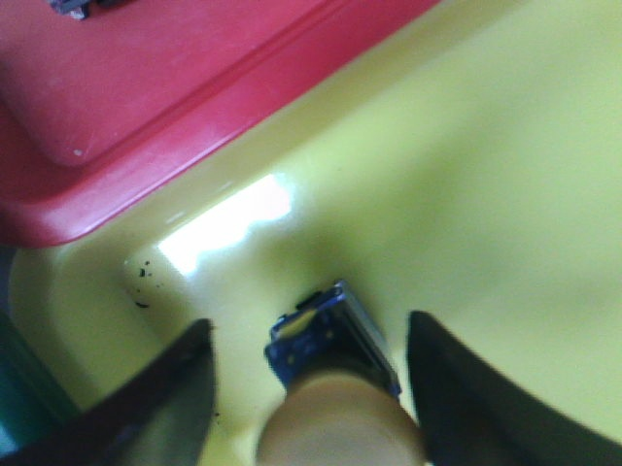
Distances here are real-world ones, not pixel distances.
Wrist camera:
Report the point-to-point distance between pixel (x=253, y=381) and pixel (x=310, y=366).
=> About 52 millimetres.
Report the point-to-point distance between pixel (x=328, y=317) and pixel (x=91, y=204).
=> About 80 millimetres.
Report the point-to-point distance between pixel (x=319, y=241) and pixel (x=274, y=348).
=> About 42 millimetres.
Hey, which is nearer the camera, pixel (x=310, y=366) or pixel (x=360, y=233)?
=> Pixel (x=310, y=366) is closer.
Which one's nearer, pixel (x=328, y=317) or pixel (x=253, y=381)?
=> It's pixel (x=328, y=317).
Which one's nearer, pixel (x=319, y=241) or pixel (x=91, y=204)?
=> Pixel (x=91, y=204) is nearer the lens.
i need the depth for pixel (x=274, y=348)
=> It's about 156 millimetres away.
